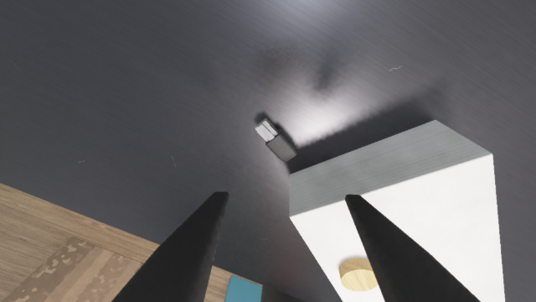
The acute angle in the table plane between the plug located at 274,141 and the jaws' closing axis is 47 deg.
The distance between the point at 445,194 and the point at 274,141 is 116 millimeters.
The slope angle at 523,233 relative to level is 0 deg.
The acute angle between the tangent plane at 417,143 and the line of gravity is 0 deg.
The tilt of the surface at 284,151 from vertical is 89 deg.
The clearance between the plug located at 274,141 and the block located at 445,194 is 19 millimeters.
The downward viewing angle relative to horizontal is 61 deg.
